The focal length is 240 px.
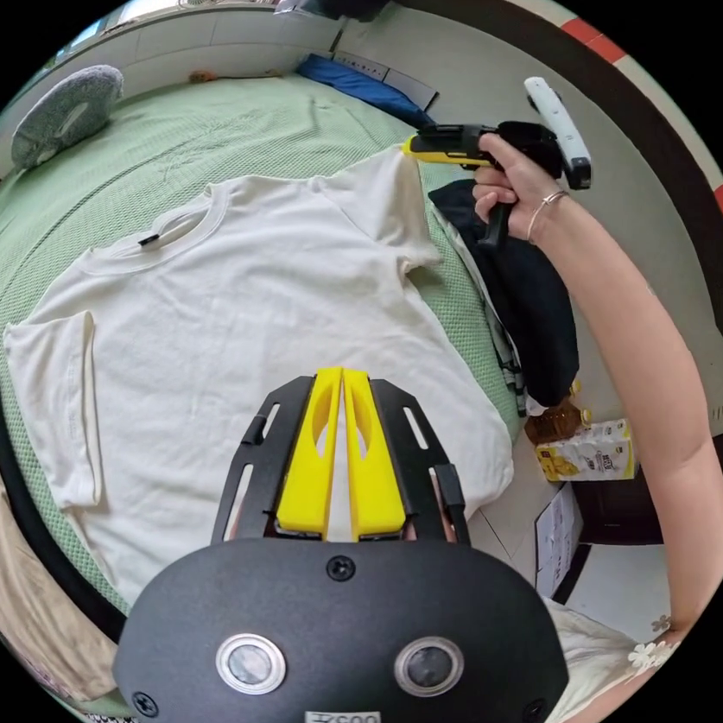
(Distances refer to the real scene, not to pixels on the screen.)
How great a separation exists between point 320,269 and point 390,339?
12.7 cm

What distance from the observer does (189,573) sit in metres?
0.033

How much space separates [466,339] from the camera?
368mm

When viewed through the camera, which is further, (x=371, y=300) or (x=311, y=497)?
(x=371, y=300)

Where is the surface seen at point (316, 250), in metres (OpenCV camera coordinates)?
(-0.059, -0.153, 0.310)

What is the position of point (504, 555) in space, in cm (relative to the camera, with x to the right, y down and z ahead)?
(84.0, 106.4, 94.5)

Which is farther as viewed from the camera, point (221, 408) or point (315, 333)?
point (315, 333)

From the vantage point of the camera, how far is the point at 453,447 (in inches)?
11.64

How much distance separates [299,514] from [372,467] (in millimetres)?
28

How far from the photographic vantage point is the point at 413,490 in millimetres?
68

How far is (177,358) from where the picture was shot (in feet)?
0.675

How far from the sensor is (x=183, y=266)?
22.8cm

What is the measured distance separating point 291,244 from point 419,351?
222 mm

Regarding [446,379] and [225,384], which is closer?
[225,384]

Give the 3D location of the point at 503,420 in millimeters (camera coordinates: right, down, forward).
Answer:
(239, 93, 360)

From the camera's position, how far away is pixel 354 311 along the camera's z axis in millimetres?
297

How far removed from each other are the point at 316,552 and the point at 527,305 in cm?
44.4

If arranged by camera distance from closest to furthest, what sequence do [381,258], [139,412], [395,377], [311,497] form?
[311,497]
[139,412]
[395,377]
[381,258]

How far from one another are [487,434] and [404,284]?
251 millimetres

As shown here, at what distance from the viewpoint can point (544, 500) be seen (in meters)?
1.184

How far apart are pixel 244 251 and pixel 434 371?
0.957ft

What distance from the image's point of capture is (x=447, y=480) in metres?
0.072

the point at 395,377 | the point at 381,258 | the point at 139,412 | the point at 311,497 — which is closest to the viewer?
the point at 311,497
